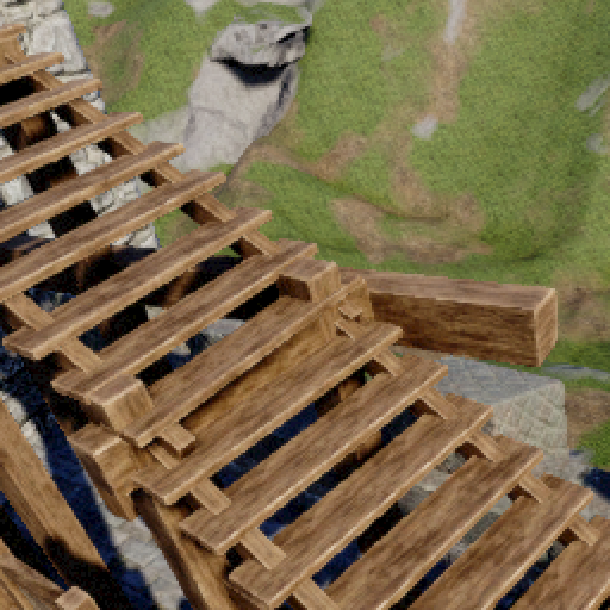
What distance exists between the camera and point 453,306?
4.66m

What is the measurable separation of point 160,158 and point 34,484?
9.77 feet

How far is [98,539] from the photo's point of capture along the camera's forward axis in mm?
9433

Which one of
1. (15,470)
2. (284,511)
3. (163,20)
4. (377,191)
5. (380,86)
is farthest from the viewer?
(163,20)

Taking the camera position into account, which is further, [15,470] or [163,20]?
[163,20]

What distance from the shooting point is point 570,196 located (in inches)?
1967

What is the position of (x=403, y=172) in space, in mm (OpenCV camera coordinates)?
(7061, -8495, 55247)

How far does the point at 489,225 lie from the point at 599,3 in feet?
66.0

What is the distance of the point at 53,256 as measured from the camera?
4720mm

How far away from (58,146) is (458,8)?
60638 mm

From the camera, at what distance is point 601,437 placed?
25732mm

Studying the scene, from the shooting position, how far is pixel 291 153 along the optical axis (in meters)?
56.2

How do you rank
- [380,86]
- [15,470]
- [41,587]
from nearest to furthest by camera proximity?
1. [41,587]
2. [15,470]
3. [380,86]

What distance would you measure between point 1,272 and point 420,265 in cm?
4347

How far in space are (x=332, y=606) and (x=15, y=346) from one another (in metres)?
2.18

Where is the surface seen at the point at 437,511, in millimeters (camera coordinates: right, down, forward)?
(729, 1138, 4023)

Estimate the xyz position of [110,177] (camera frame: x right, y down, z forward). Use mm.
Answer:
(-1165, -714, 5209)

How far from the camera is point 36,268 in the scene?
4.61 m

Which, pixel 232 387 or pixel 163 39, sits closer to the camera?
pixel 232 387

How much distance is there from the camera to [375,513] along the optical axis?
388 centimetres

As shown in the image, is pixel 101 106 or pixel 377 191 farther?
pixel 377 191

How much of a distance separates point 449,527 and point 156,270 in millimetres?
2290

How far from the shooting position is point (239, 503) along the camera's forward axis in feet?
12.8
